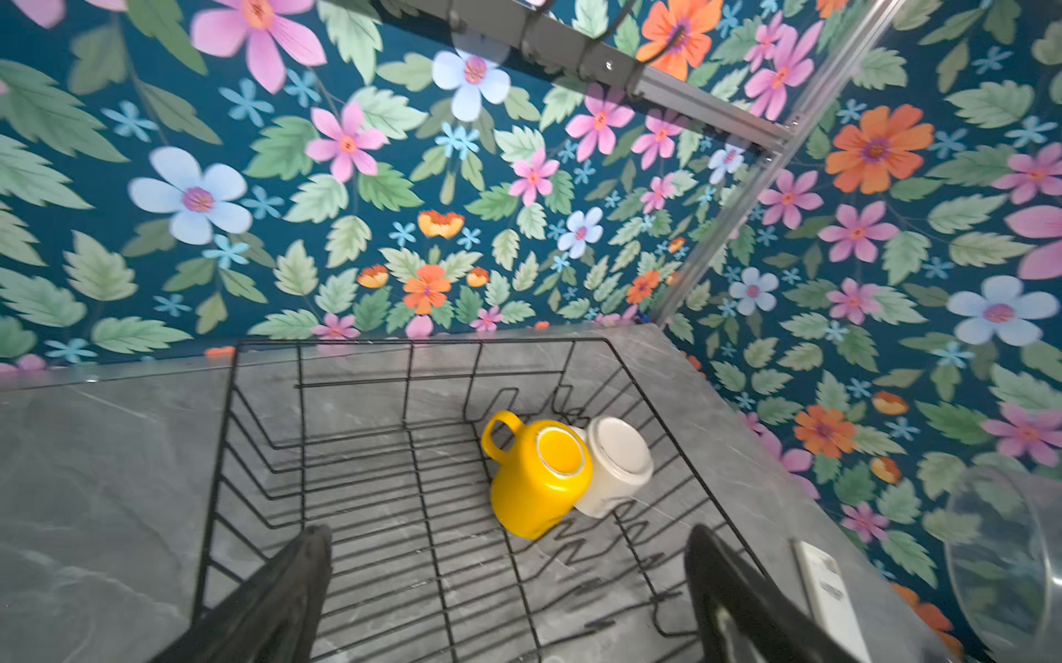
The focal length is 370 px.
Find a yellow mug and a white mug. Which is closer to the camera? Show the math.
Yellow mug: pixel (543, 477), depth ~ 33.6 cm
White mug: pixel (614, 440), depth ~ 41.6 cm
Depths: 33.6 < 41.6
Answer: yellow mug
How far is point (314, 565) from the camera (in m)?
0.085
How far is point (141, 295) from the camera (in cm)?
38.7
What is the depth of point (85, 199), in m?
0.319
